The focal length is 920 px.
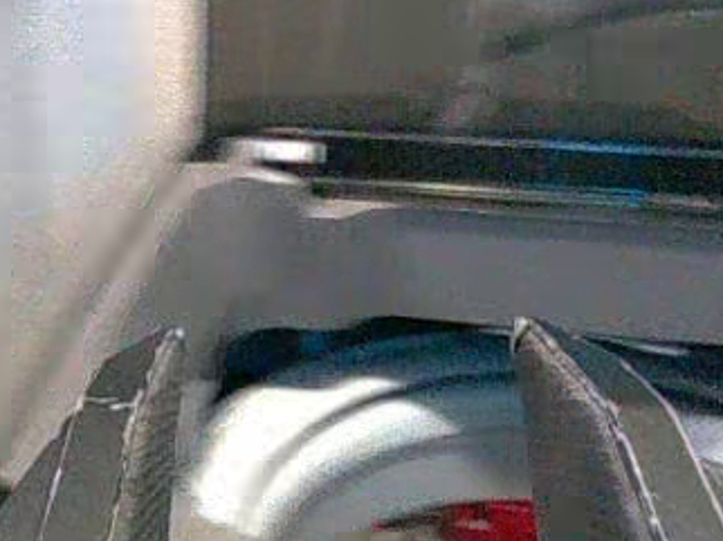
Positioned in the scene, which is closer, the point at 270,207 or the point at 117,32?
the point at 270,207

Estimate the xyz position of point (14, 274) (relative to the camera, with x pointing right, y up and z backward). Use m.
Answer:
(-0.238, -0.003, -0.601)

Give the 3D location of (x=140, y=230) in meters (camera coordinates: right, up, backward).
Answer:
(-0.098, 0.018, -0.394)

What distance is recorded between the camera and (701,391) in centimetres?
56.4

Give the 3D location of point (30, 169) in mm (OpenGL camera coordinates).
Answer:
(-239, 74, -631)

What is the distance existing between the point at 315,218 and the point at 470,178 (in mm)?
85

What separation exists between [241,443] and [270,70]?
0.20m

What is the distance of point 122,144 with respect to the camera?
26.11 inches

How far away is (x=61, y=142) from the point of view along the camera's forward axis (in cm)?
65.8

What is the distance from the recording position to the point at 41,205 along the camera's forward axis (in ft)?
2.14

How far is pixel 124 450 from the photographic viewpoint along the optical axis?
8.1cm

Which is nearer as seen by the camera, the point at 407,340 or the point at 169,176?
the point at 169,176

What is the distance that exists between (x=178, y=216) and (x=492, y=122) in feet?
0.59

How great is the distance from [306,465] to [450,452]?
11.3 cm

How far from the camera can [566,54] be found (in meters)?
0.48

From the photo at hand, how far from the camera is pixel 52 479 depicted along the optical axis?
0.08m

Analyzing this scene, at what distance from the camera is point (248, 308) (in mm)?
477

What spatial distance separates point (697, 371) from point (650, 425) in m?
0.50

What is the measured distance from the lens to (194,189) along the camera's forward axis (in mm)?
438

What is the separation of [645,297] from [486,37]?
0.520ft

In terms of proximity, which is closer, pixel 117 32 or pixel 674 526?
pixel 674 526

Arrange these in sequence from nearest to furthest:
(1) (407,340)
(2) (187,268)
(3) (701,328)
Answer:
(2) (187,268) < (3) (701,328) < (1) (407,340)

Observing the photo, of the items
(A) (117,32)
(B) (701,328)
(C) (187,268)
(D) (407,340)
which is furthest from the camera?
(A) (117,32)
